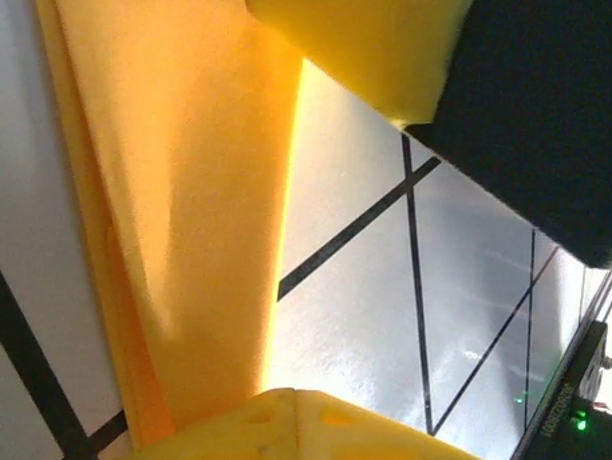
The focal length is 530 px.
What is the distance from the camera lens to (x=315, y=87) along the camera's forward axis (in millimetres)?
105

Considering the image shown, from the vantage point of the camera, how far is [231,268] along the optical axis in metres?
0.094

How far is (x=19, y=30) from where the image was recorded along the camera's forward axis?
0.200 ft

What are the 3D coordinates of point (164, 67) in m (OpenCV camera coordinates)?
(-0.021, -0.024, 0.076)

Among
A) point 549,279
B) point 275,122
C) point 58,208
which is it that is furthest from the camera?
point 549,279

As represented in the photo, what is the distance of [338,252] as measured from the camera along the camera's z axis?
0.404 ft

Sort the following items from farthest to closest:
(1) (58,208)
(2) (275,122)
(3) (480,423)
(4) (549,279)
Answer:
(4) (549,279) → (3) (480,423) → (2) (275,122) → (1) (58,208)

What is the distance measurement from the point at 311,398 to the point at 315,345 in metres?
0.037

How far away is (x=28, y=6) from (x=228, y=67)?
3.1cm

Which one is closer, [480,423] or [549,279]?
[480,423]

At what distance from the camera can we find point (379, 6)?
0.068 meters

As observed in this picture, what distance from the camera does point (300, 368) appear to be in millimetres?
120

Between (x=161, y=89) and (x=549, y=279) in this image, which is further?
(x=549, y=279)

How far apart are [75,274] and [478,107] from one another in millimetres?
59

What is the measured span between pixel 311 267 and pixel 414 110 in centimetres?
5.5

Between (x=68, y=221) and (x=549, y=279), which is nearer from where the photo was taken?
(x=68, y=221)

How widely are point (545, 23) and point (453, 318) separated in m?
0.136

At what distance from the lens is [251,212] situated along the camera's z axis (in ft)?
0.315

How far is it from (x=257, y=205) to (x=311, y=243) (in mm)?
21

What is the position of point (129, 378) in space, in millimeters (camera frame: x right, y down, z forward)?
(-28, 24, 83)

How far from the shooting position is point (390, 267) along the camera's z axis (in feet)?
0.472

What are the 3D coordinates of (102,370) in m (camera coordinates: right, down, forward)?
(-0.031, 0.022, 0.080)

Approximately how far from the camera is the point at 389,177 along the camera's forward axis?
0.440 ft
